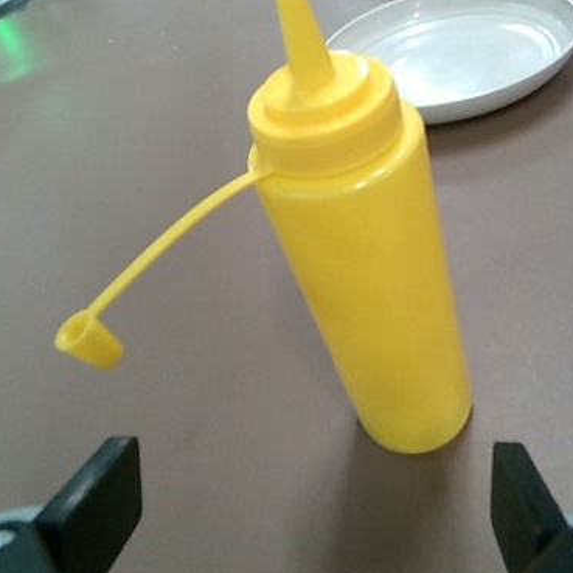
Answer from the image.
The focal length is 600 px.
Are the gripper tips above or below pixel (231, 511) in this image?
Above.
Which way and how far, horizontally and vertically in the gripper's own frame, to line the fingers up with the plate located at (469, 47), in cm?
Right: 9.7 cm, then up: 16.9 cm.
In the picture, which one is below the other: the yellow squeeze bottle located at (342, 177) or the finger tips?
The finger tips.
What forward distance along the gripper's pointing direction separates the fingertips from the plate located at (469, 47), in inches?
12.5 in.
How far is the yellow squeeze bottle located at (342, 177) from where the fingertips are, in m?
0.077 m.
